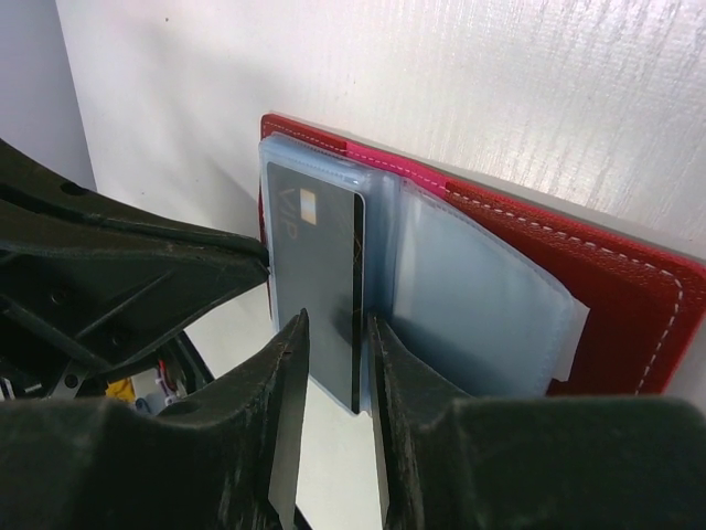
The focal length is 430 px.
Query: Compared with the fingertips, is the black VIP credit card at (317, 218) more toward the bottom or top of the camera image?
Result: top
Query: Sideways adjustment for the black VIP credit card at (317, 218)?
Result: 0.007 metres left
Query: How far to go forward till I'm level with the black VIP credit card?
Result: 0.026 metres
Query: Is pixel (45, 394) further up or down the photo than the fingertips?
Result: down
